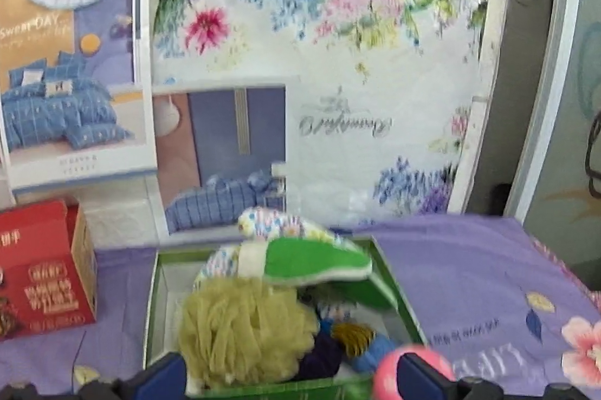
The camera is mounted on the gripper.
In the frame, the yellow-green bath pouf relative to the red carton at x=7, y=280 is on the right.
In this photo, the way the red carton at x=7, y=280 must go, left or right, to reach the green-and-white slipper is right.
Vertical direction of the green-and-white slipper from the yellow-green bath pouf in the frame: up
